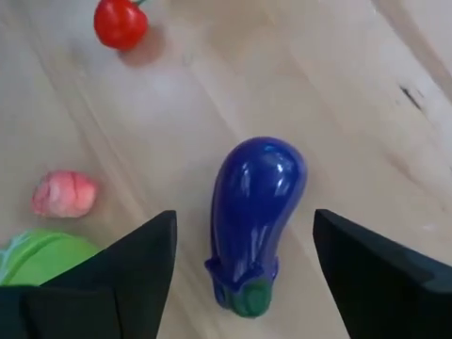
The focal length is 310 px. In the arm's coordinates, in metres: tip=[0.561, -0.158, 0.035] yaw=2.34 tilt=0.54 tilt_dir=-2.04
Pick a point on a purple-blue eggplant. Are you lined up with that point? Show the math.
Purple-blue eggplant: pixel (252, 221)
Going straight down, the gripper lands at: (250, 222)
Gap right in the image ≈ 0.001 m
Gap up in the image ≈ -0.001 m
Image right, in the arm's axes = (cos(yaw), sin(yaw)) = (cos(2.34), sin(2.34)) = (-0.696, 0.718)
Image up, in the arm's axes = (-sin(yaw), cos(yaw)) = (-0.718, -0.696)
Move = gap right * image right + gap up * image up = 0.001 * (-0.696, 0.718) + (-0.001) * (-0.718, -0.696) = (0.000, 0.001) m
Target = tip + move = (0.561, -0.158) + (0.000, 0.001) = (0.561, -0.157) m
Distance to move = sqrt(0.000^2 + 0.001^2) = 0.001 m
Lined up (within 0.02 m)? 0.001 < 0.02, so yes
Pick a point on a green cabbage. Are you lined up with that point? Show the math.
Green cabbage: pixel (27, 259)
Going straight down, the gripper lands at: (250, 222)
Gap right in the image ≈ -0.084 m
Gap up in the image ≈ -0.015 m
Image right, in the arm's axes = (cos(yaw), sin(yaw)) = (cos(2.34), sin(2.34)) = (-0.696, 0.718)
Image up, in the arm's axes = (-sin(yaw), cos(yaw)) = (-0.718, -0.696)
Move = gap right * image right + gap up * image up = -0.084 * (-0.696, 0.718) + (-0.015) * (-0.718, -0.696) = (0.069, -0.050) m
Target = tip + move = (0.561, -0.158) + (0.069, -0.050) = (0.630, -0.208) m
Distance to move = sqrt(0.069^2 + (-0.050)^2) = 0.085 m
Lined up (within 0.02 m)? 0.085 >= 0.02, so no
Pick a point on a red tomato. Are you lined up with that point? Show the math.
Red tomato: pixel (121, 24)
Going straight down, the gripper lands at: (250, 222)
Gap right in the image ≈ -0.060 m
Gap up in the image ≈ 0.092 m
Image right, in the arm's axes = (cos(yaw), sin(yaw)) = (cos(2.34), sin(2.34)) = (-0.696, 0.718)
Image up, in the arm's axes = (-sin(yaw), cos(yaw)) = (-0.718, -0.696)
Move = gap right * image right + gap up * image up = -0.060 * (-0.696, 0.718) + 0.092 * (-0.718, -0.696) = (-0.024, -0.107) m
Target = tip + move = (0.561, -0.158) + (-0.024, -0.107) = (0.537, -0.265) m
Distance to move = sqrt((-0.024)^2 + (-0.107)^2) = 0.110 m
Lined up (within 0.02 m)? 0.110 >= 0.02, so no
